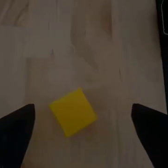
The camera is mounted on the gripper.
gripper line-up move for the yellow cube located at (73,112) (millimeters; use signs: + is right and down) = -8, 10
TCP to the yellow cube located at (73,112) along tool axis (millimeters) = 17
